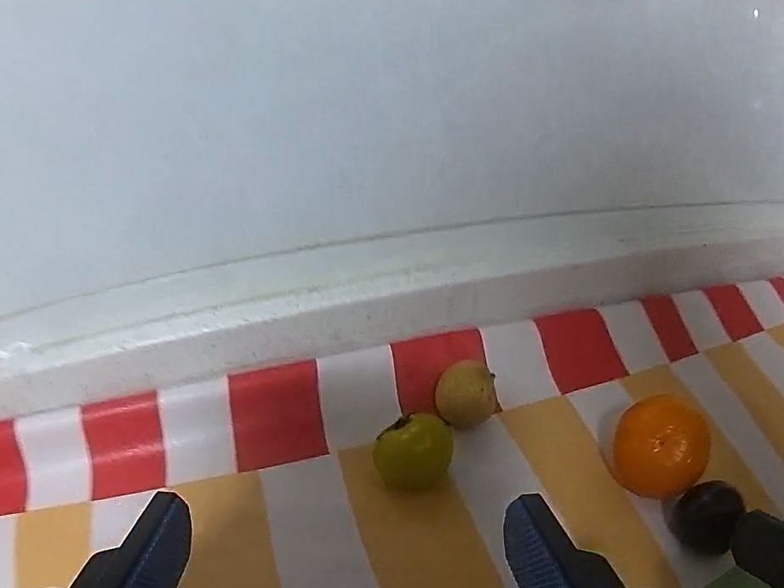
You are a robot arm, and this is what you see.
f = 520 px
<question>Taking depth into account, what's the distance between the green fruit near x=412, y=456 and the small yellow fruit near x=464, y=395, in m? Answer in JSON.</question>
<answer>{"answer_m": 0.039}</answer>
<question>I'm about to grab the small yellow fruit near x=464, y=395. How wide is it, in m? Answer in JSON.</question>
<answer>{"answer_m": 0.025}</answer>
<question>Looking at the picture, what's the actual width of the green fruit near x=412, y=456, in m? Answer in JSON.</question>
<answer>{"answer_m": 0.029}</answer>
